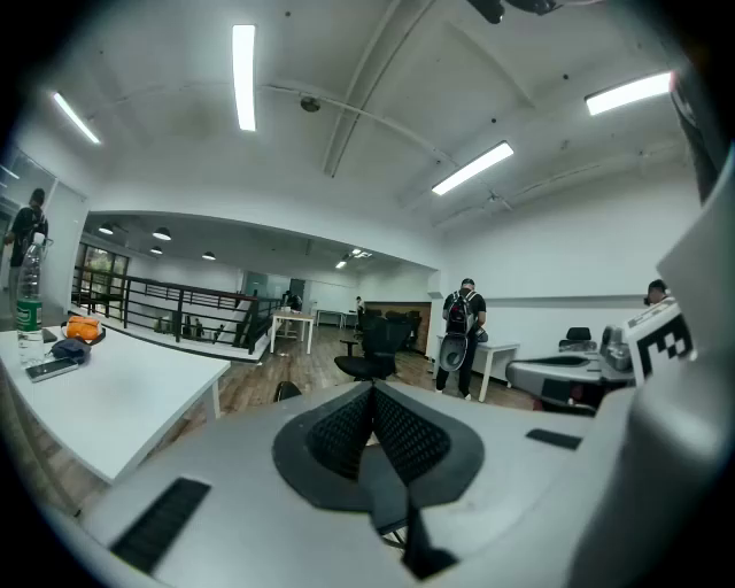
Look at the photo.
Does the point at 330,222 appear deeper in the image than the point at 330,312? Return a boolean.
false
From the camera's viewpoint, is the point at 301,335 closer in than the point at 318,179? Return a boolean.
false
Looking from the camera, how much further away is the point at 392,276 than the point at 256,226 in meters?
3.64
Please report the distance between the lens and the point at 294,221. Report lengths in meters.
2.76
